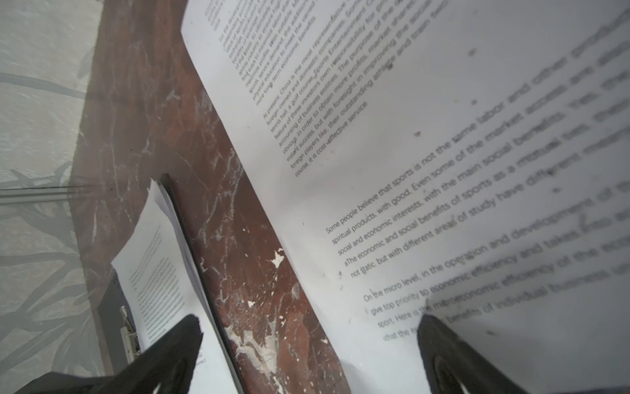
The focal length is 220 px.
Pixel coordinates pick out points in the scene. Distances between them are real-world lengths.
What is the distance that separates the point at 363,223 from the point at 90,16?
507 mm

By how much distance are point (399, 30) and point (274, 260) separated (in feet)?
0.45

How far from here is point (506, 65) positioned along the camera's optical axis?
3.04 inches

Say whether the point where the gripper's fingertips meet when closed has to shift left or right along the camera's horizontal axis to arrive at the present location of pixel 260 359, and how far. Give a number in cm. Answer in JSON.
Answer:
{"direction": "left", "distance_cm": 3.5}

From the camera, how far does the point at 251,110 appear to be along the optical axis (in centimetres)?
15.4

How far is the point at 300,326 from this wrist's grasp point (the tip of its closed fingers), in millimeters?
58

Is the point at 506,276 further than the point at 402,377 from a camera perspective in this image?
No

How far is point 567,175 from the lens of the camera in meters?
0.07

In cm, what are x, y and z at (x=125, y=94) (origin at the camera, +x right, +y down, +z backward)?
(-23.6, -12.7, -29.0)

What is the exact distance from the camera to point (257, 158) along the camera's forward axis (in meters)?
0.15

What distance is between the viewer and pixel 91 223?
0.48 metres

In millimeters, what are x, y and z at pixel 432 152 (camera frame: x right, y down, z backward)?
(52, -18, -93)

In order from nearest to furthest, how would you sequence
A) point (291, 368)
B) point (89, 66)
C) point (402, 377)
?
point (402, 377), point (291, 368), point (89, 66)

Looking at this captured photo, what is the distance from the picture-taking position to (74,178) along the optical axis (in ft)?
1.76

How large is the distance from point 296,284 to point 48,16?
50.7 centimetres

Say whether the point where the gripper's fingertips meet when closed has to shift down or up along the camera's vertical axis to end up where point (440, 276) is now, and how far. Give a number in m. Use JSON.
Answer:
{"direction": "up", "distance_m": 0.019}

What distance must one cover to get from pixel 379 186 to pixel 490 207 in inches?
1.67

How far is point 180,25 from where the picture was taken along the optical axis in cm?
19.7

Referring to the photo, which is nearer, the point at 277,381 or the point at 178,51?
the point at 277,381

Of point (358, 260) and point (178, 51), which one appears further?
point (178, 51)

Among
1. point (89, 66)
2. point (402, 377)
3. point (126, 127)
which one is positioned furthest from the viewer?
point (89, 66)

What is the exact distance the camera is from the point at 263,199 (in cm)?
15.5

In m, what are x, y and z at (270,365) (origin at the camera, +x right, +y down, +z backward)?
(-0.027, 0.117, -0.166)

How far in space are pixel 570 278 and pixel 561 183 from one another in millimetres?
29

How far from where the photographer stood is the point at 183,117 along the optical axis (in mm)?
209

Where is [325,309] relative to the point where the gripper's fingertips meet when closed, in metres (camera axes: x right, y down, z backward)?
(0.012, 0.011, -0.038)

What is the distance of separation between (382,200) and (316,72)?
0.07 meters
